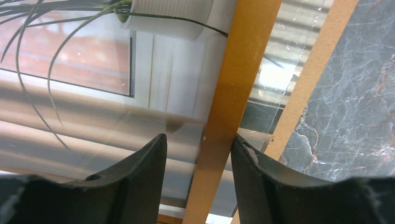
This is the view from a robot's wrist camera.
(1) Does the light brown backing board near x=321, y=60 lie left or right of the jaws?
Solution: Right
